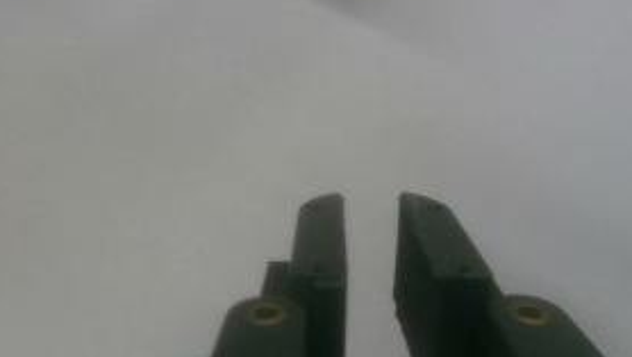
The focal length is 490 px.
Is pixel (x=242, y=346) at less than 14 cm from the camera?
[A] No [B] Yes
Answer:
B
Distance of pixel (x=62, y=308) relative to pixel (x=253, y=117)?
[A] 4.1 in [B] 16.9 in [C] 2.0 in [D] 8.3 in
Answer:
A
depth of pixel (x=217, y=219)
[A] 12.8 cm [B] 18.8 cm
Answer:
B
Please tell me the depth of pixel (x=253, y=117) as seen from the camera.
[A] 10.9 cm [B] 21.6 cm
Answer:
B
